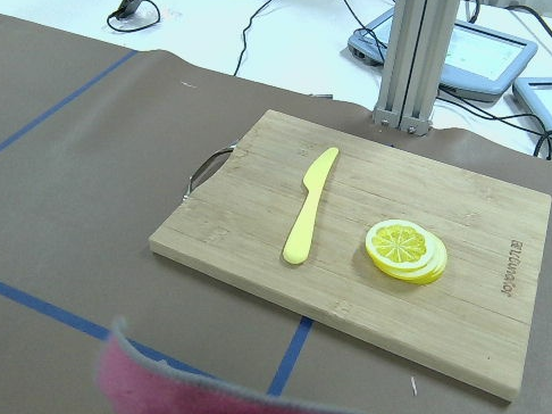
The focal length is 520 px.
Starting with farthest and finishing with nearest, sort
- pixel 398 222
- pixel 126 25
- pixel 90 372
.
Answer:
pixel 126 25 → pixel 398 222 → pixel 90 372

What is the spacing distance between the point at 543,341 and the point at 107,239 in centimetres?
39.2

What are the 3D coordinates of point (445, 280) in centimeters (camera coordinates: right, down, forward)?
(14.6, 6.3, 44.6)

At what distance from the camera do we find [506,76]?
875mm

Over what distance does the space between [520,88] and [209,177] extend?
1.907 feet

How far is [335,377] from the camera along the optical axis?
39.8 centimetres

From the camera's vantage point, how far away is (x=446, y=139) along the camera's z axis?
0.611 metres

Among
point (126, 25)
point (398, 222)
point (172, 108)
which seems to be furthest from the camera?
point (126, 25)

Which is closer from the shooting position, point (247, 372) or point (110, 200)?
point (247, 372)

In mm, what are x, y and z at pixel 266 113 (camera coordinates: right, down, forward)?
(-11, -111, 622)

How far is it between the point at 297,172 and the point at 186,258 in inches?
5.98

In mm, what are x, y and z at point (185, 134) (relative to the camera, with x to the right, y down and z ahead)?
(-105, -84, 615)

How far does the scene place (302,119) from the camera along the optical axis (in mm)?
615

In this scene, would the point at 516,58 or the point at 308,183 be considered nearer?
the point at 308,183

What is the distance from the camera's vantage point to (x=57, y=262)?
0.476 metres

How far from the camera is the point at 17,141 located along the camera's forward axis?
60.0 centimetres

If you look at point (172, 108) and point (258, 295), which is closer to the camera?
point (258, 295)

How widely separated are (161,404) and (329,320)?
145 millimetres

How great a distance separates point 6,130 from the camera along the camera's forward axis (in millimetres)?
613

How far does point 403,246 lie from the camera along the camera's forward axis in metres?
0.448

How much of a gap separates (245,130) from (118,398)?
1.138 ft

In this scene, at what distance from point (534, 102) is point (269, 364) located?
0.650m

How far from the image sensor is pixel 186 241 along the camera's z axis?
47.6cm
